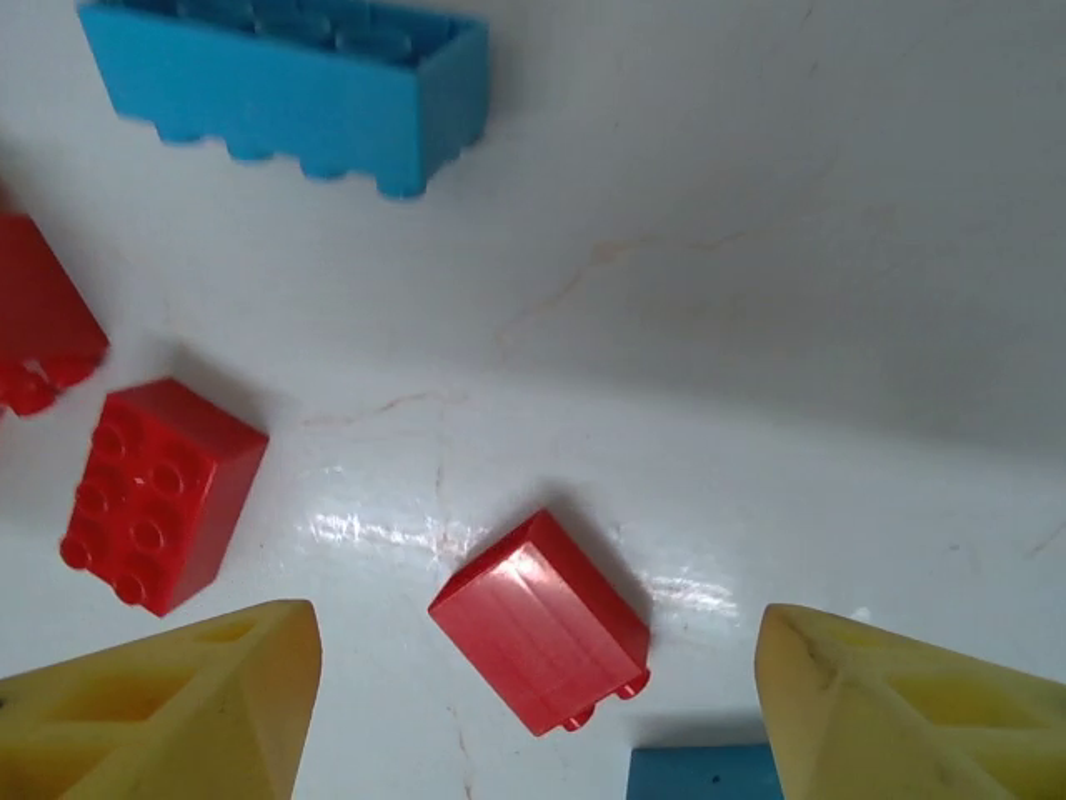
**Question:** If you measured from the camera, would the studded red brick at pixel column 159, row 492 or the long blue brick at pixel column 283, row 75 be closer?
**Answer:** The long blue brick

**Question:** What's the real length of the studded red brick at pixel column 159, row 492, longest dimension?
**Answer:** 5.2 cm

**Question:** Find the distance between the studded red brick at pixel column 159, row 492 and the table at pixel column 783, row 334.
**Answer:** 14.0 cm

